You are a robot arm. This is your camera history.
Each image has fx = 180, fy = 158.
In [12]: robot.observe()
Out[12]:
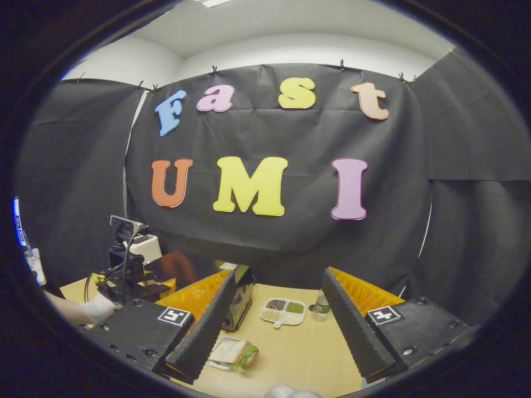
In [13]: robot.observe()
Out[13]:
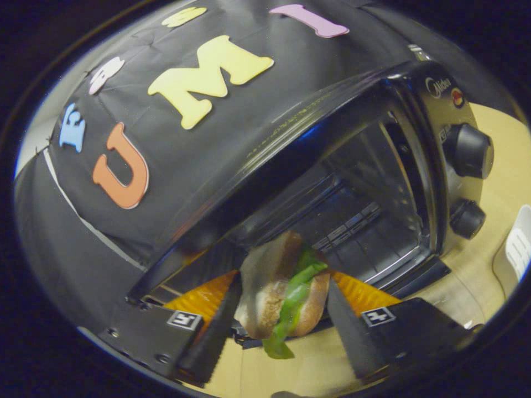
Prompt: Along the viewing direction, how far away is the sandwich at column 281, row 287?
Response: Its depth is about 104 mm.

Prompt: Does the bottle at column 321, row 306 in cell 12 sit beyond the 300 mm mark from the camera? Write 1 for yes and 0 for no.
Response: 1

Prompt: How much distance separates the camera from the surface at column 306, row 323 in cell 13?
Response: Close to 89 mm.

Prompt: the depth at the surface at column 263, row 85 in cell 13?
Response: I'd say 379 mm.

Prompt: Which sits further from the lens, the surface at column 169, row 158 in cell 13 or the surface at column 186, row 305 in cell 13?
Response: Farther: the surface at column 169, row 158 in cell 13

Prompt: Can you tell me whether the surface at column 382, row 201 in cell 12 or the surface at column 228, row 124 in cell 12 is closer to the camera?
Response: The surface at column 382, row 201 in cell 12 is nearer the lens.

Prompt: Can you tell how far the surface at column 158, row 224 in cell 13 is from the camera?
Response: 559 mm.

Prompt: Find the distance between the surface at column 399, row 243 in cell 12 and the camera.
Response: Estimated at 640 mm.

